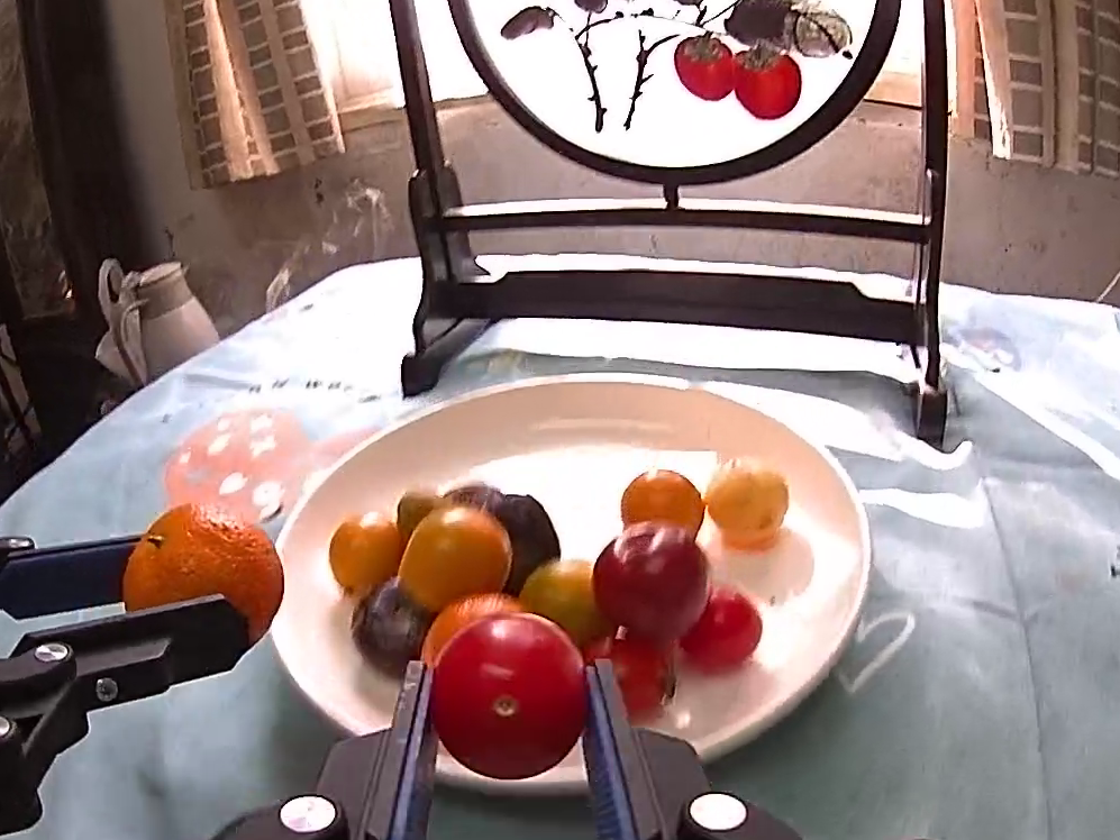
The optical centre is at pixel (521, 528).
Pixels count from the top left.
Q: quick one: x, y, z of the white jug from the camera in inches? axes x right, y down, z forward.
A: [-21.7, -11.2, 37.1]
